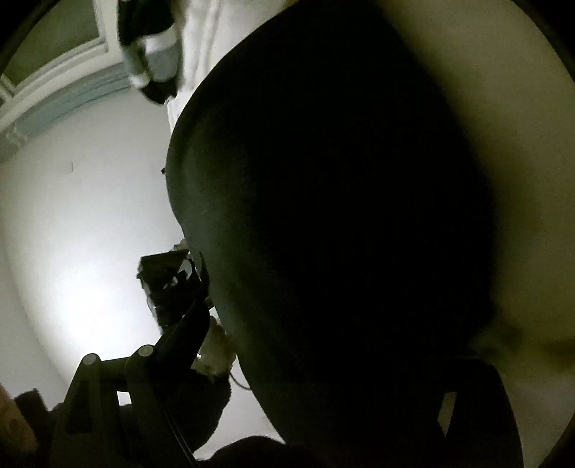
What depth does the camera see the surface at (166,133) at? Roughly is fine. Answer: ~160 cm
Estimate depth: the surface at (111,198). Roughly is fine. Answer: ~139 cm
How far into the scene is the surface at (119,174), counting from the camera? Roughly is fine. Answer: ~141 cm
